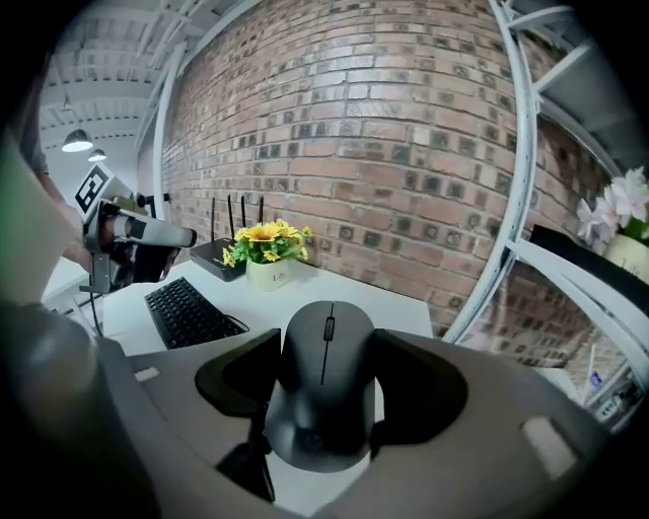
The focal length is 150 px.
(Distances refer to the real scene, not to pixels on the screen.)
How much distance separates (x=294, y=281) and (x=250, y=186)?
0.44 m

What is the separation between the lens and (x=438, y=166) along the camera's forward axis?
297 millimetres

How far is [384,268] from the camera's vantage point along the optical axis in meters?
0.44

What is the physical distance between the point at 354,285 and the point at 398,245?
17.6 centimetres

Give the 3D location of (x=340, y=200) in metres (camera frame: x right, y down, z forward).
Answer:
(0.039, -0.163, 0.434)

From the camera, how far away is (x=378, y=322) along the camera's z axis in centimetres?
33.4

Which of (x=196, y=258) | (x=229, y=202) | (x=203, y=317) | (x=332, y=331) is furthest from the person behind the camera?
(x=229, y=202)

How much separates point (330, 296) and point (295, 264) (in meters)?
0.20

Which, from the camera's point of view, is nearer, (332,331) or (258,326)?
(332,331)

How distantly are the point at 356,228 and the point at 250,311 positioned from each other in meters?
0.36

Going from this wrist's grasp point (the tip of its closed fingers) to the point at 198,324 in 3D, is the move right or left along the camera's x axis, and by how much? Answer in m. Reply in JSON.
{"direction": "left", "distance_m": 0.234}

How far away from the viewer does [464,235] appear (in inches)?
12.50

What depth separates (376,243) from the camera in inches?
16.96

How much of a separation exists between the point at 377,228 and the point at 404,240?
0.08 metres

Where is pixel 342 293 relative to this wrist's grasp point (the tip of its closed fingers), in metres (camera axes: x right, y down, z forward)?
(0.050, 0.055, 0.319)

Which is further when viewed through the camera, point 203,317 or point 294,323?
point 203,317

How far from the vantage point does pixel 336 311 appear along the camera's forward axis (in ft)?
0.32

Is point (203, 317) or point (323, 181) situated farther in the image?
point (323, 181)

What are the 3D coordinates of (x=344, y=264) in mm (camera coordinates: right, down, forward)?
(57, 28, 497)

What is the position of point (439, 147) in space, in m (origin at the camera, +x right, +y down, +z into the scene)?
(0.277, -0.267, 0.279)

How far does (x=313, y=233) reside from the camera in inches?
20.03

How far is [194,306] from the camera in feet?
0.84

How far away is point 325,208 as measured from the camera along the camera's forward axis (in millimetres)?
463

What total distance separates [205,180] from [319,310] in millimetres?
1042

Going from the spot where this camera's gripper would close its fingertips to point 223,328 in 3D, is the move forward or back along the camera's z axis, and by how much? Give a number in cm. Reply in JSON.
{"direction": "forward", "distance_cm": 12.4}

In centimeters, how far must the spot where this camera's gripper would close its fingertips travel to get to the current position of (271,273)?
30.7

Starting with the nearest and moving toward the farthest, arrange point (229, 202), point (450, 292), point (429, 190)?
point (429, 190) → point (450, 292) → point (229, 202)
